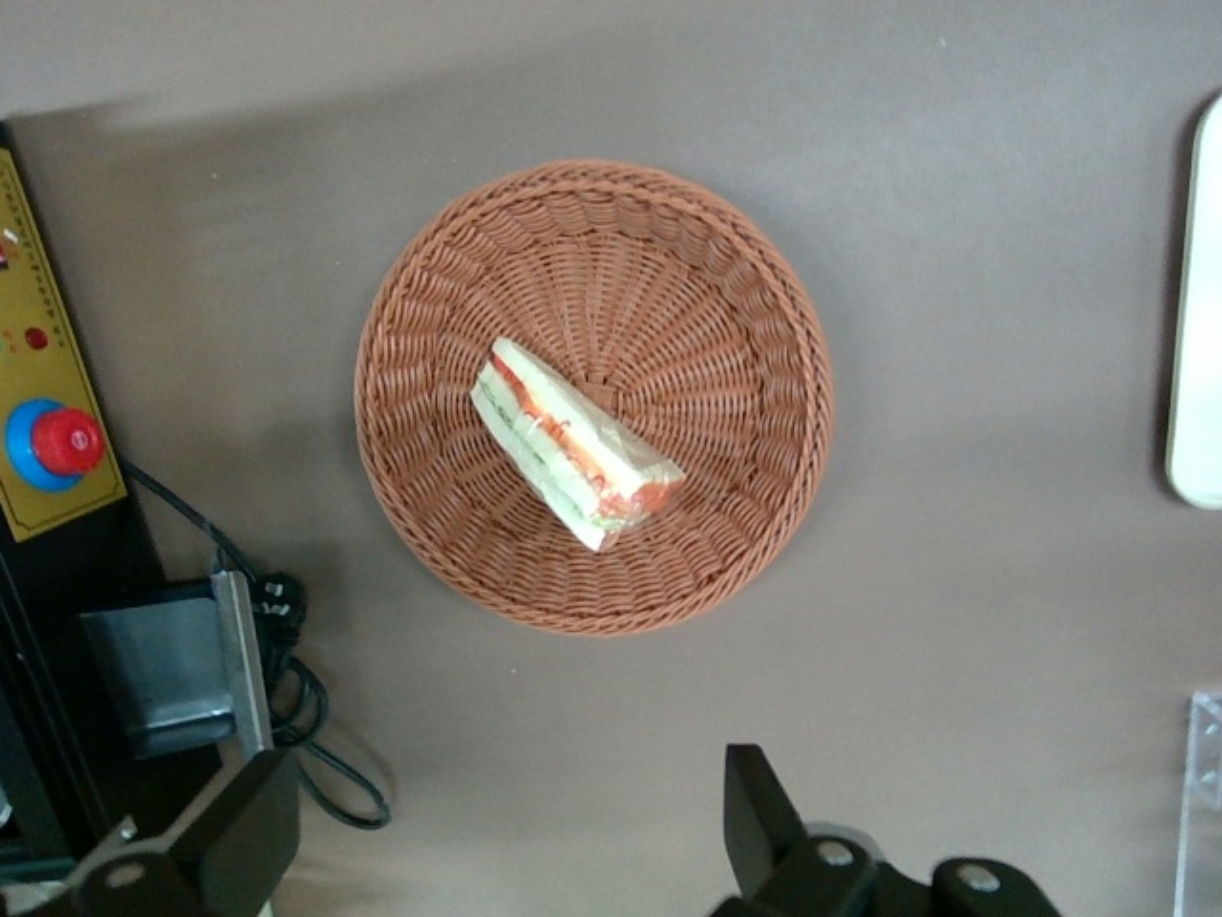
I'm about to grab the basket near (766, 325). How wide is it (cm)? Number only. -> 29.3
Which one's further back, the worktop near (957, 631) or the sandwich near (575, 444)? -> worktop
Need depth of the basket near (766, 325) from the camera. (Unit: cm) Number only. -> 46.2
